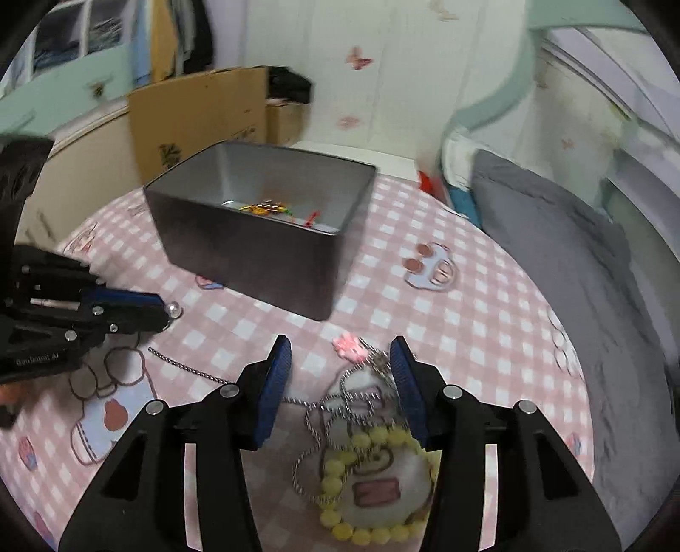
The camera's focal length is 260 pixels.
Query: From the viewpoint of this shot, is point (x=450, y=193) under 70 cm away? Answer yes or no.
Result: no
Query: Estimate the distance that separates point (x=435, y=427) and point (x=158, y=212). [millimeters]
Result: Just about 187 mm.
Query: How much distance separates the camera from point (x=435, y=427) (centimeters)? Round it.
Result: 6 cm or so.
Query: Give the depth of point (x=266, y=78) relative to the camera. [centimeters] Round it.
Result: The depth is 75 cm.
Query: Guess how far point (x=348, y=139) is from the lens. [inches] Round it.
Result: Around 49 in.
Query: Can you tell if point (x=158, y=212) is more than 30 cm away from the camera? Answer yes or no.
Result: no
